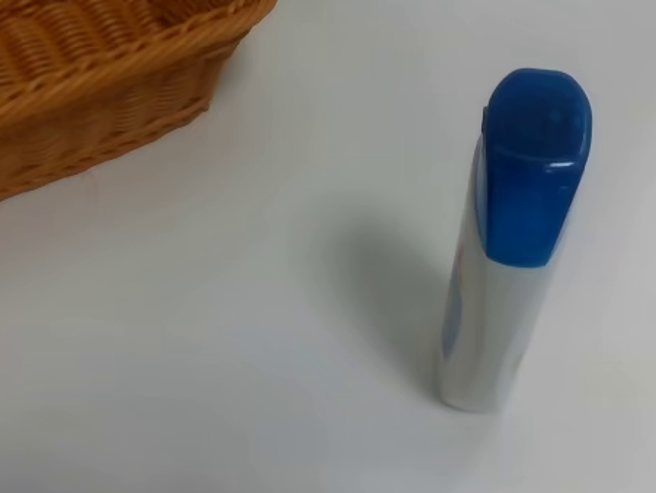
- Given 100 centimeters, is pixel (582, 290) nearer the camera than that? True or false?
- true
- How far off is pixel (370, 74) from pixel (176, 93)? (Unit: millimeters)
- ~116 millimeters
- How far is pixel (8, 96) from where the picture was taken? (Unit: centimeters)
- 36.5 centimeters or so.
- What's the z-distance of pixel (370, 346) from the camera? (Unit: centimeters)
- Roughly 39.1 centimeters.
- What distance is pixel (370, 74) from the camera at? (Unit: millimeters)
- About 493 millimeters from the camera.
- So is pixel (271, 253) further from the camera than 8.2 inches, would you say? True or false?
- true
